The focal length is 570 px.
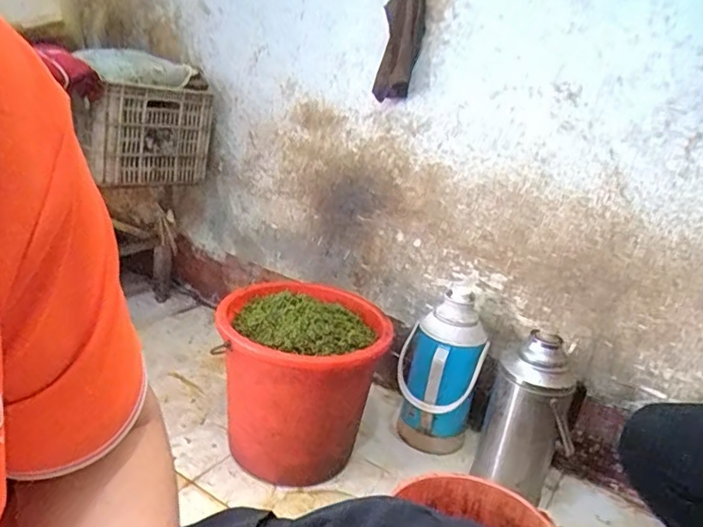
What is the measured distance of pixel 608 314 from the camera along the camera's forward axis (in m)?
1.20

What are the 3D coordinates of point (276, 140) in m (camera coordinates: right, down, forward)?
(-0.194, -0.319, 1.474)

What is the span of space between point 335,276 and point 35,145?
1295 mm

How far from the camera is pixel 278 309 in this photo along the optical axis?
111.6 centimetres

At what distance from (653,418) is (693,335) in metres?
0.44

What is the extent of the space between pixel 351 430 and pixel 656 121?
2.813 ft

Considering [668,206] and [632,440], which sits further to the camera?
[668,206]

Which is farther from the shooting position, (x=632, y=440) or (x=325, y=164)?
(x=325, y=164)

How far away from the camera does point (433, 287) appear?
135.2cm

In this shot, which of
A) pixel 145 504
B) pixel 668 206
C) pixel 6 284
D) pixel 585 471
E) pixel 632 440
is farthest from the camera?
pixel 585 471

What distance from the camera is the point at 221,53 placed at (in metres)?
1.49

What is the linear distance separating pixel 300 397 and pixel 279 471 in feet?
0.54

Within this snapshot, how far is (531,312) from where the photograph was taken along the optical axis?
1.27m

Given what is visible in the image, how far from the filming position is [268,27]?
138.6 centimetres

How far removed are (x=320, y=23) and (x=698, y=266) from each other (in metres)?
0.97

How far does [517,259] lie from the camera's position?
1.25 m

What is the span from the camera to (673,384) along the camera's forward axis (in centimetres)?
119.4

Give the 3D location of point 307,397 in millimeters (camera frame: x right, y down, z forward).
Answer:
(-80, 247, 1041)

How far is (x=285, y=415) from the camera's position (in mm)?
1028

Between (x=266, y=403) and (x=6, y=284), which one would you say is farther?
(x=266, y=403)

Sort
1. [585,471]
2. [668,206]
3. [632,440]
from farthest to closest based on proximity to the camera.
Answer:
[585,471]
[668,206]
[632,440]

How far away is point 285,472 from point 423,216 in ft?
2.09

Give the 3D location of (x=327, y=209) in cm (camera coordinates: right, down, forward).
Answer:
(-6.2, -13.8, 144.8)
